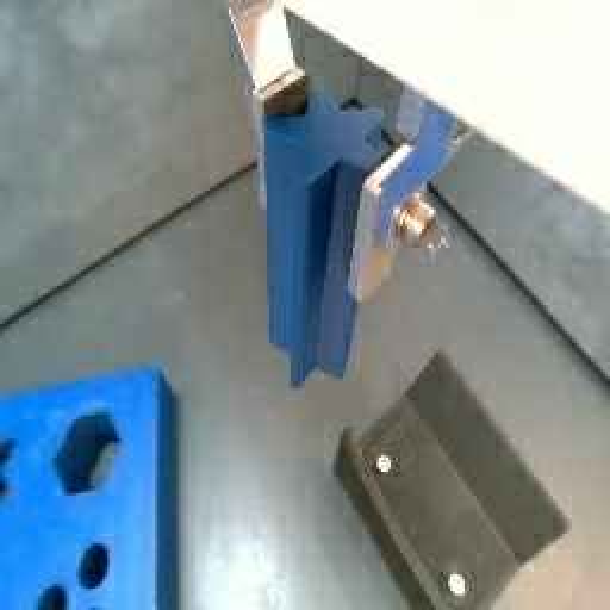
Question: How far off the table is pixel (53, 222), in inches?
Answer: About 1.5 inches.

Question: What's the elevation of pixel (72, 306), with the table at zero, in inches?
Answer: About 0.0 inches.

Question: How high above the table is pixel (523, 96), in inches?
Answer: About 10.3 inches.

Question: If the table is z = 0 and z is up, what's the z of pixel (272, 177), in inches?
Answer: About 8.0 inches.

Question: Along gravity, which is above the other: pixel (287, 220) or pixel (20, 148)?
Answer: Pixel (287, 220).

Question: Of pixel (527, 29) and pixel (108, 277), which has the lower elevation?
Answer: Pixel (108, 277).

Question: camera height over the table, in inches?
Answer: About 11.9 inches.

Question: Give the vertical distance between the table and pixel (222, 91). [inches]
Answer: About 2.2 inches.

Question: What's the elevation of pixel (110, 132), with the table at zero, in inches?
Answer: About 2.5 inches.

